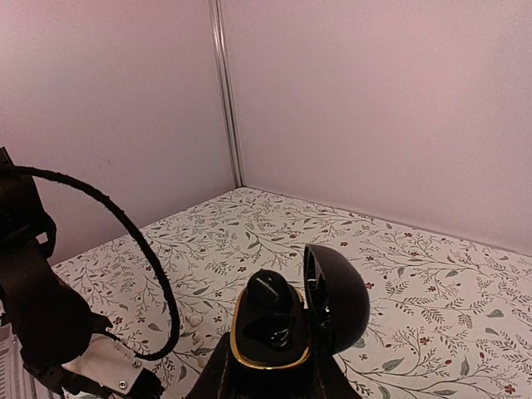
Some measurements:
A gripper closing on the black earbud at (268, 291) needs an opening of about 1.6 centimetres.
